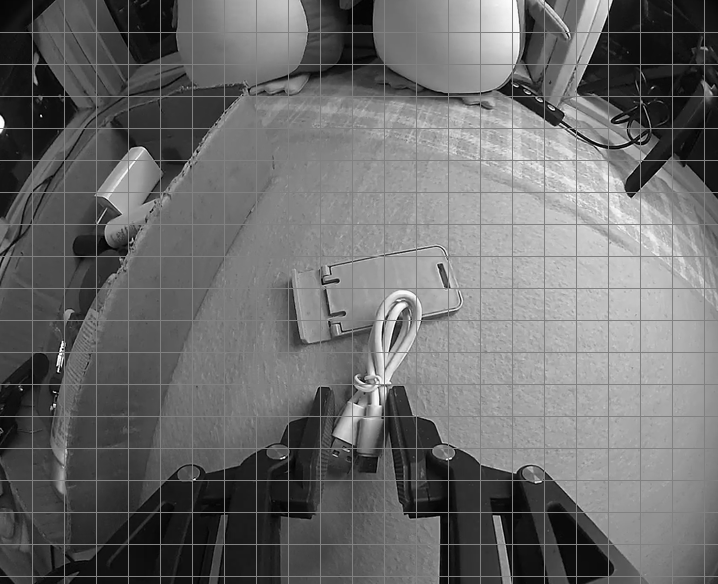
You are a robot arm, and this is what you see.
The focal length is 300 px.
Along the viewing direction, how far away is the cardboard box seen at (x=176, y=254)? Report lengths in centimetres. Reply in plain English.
Depth: 10.9 cm.

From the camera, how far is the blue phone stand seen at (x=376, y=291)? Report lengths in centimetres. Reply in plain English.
Roughly 13.8 cm from the viewpoint.

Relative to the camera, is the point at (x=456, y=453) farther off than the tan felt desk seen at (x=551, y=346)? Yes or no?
No

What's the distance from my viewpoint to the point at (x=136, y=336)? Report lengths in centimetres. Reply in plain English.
The depth is 9.4 cm.

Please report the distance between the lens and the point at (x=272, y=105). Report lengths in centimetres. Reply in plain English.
It's roughly 21.6 cm from the lens.

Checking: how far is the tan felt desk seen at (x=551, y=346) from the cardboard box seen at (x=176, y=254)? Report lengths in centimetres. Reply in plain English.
approx 18.2 cm

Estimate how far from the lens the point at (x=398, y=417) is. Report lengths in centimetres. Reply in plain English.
Approximately 9.2 cm.

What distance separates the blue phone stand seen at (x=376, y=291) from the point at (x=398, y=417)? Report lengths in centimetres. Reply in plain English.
~6.3 cm

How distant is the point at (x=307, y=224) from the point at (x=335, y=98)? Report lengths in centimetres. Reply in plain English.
Roughly 13.8 cm in a straight line.

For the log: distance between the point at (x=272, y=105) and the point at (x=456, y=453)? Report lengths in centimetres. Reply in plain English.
I'd say 27.5 cm.

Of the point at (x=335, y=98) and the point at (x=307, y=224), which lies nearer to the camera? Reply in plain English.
The nearer one is the point at (x=307, y=224).

